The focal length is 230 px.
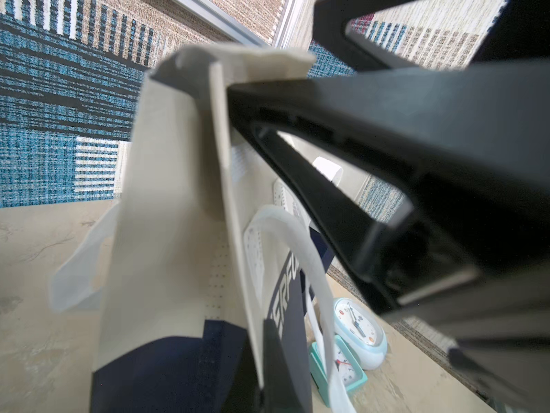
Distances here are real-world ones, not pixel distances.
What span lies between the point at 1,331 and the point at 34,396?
0.251 ft

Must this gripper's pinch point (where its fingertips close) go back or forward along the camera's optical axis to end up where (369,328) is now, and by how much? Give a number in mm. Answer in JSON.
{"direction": "forward", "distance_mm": 301}

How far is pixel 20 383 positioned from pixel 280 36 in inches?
28.95

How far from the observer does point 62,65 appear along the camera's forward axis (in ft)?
1.102

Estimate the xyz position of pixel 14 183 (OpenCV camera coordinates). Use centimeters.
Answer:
(-42.9, -3.5, 35.8)

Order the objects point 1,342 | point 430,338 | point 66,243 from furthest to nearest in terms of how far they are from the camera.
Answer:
point 430,338 > point 66,243 > point 1,342

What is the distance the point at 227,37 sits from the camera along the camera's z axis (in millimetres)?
505

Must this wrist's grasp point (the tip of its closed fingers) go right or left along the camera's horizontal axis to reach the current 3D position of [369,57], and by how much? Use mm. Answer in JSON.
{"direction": "right", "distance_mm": 44}

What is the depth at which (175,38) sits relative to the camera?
0.432 m

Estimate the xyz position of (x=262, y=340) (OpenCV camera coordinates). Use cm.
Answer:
(-0.4, 4.3, 8.0)

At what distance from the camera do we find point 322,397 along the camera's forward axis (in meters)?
0.291

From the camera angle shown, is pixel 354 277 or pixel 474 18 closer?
pixel 354 277

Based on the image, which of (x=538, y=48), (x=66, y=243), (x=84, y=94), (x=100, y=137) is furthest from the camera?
(x=100, y=137)

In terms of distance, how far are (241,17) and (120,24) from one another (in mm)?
256

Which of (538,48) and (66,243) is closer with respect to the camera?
(538,48)

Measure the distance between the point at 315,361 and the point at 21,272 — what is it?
38.0cm

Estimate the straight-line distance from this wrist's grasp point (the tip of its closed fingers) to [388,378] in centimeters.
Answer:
37.2

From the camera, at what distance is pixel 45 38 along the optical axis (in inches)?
12.18

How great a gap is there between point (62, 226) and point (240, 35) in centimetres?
48.4

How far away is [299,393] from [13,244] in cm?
39.7

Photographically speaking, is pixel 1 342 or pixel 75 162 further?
pixel 75 162

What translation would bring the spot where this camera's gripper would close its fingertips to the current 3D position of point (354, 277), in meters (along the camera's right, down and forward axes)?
(0.029, -0.028, -0.023)

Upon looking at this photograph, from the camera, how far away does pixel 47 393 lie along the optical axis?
0.643ft

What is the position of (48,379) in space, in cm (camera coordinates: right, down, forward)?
(-20.6, 14.7, 20.4)

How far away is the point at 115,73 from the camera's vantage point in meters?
0.390

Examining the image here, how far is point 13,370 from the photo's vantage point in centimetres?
19.8

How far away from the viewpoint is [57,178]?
1.311 ft
